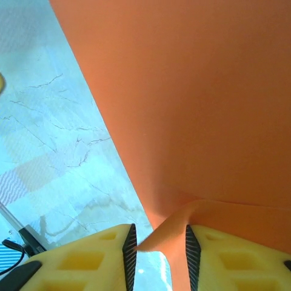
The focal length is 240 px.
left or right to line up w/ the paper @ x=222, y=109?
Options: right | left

right

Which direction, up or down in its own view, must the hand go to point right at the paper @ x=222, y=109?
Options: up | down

up

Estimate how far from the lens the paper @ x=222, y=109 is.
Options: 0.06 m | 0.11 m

0.06 m

